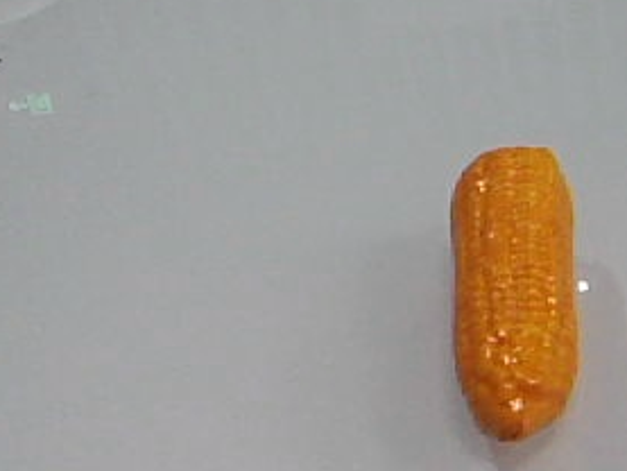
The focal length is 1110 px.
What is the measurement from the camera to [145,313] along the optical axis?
44.7 centimetres

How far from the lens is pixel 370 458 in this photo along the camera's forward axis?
347 millimetres

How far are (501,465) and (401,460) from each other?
32mm

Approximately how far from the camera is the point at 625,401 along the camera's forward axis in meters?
0.343

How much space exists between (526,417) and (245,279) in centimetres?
16.6

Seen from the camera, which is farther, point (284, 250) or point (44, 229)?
point (44, 229)

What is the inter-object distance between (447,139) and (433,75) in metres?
0.074

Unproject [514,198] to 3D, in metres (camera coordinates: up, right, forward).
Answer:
(0.013, 0.069, 0.376)

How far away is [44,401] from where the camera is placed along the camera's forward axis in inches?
16.17

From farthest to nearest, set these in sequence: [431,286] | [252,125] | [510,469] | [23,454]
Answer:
[252,125]
[431,286]
[23,454]
[510,469]

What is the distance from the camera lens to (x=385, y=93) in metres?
0.576

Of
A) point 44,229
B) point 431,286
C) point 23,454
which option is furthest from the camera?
point 44,229

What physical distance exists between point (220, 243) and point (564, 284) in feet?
0.591

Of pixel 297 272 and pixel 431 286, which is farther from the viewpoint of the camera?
pixel 297 272

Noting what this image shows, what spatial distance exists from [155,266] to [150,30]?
29.1 centimetres

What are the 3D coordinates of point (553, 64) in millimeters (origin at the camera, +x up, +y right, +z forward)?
(86, 122, 563)

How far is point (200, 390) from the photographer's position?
396 millimetres

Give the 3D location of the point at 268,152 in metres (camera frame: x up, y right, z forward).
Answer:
(0.040, -0.022, 0.546)

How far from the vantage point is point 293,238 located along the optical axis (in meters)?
0.472

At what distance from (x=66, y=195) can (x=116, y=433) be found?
0.195 meters

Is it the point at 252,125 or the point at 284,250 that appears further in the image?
the point at 252,125

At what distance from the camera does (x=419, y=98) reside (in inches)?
22.15

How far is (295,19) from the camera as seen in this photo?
69.7 centimetres
